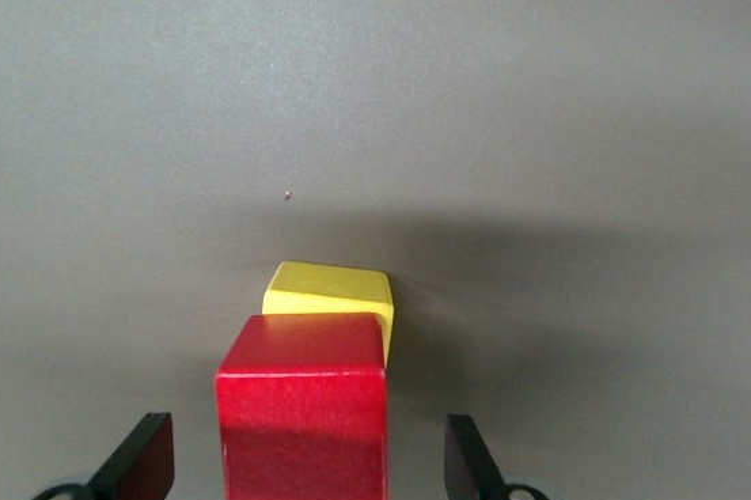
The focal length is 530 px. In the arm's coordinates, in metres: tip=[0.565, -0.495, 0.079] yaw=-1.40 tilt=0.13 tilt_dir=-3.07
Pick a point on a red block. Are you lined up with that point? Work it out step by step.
Red block: pixel (303, 417)
Spot straight below the gripper: (309, 431)
Gap right in the image: about -0.001 m
Gap up in the image: about 0.012 m
Image right, in the arm's axes = (cos(yaw), sin(yaw)) = (cos(-1.40), sin(-1.40)) = (0.170, -0.985)
Image up, in the arm's axes = (-sin(yaw), cos(yaw)) = (0.985, 0.170)
Move = gap right * image right + gap up * image up = -0.001 * (0.170, -0.985) + 0.012 * (0.985, 0.170) = (0.012, 0.003) m
Target = tip + move = (0.565, -0.495) + (0.012, 0.003) = (0.577, -0.492) m
Distance to move = sqrt(0.012^2 + 0.003^2) = 0.012 m
Lined up (within 0.02 m)? 0.012 < 0.02, so yes
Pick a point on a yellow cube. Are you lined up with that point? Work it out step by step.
Yellow cube: pixel (332, 295)
Spot straight below the gripper: (309, 431)
Gap right in the image: about 0.006 m
Gap up in the image: about 0.028 m
Image right, in the arm's axes = (cos(yaw), sin(yaw)) = (cos(-1.40), sin(-1.40)) = (0.170, -0.985)
Image up, in the arm's axes = (-sin(yaw), cos(yaw)) = (0.985, 0.170)
Move = gap right * image right + gap up * image up = 0.006 * (0.170, -0.985) + 0.028 * (0.985, 0.170) = (0.029, -0.001) m
Target = tip + move = (0.565, -0.495) + (0.029, -0.001) = (0.594, -0.496) m
Distance to move = sqrt(0.029^2 + (-0.001)^2) = 0.029 m
Lined up (within 0.02 m)? 0.029 >= 0.02, so no
